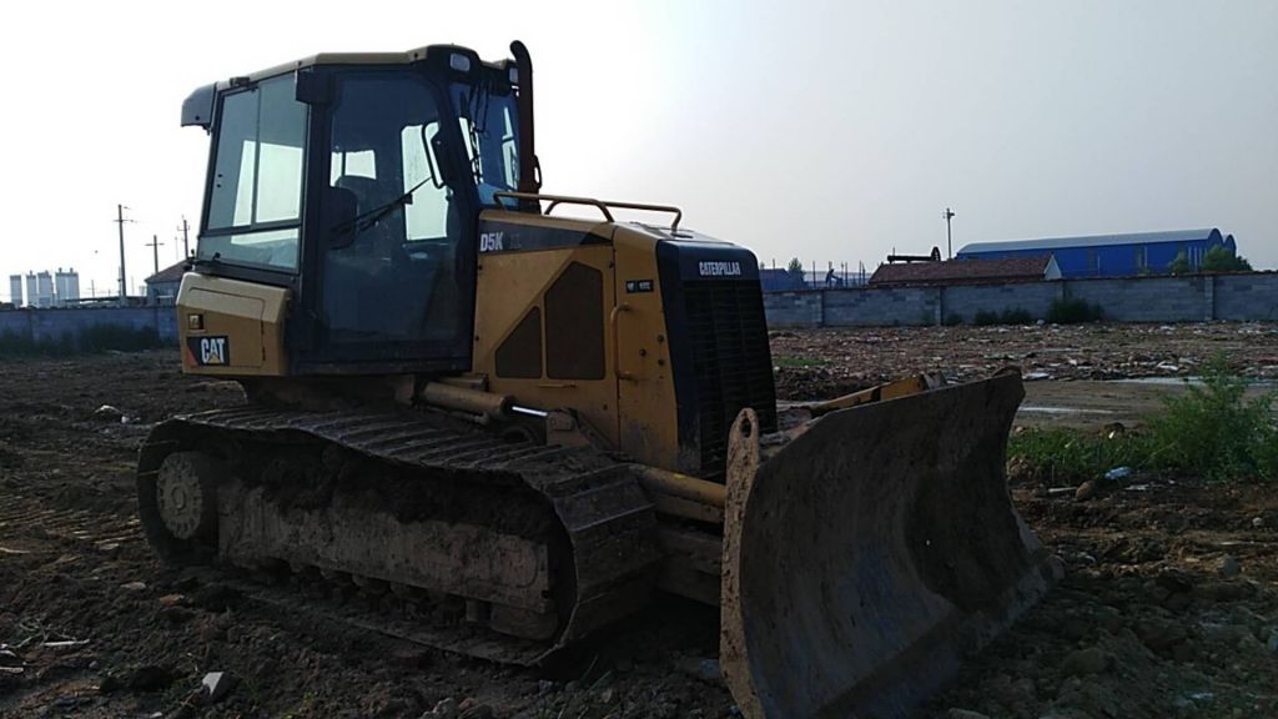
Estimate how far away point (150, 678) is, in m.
4.82
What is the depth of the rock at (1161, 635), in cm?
479.7
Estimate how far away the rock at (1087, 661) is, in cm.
441.8
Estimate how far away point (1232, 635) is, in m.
4.84
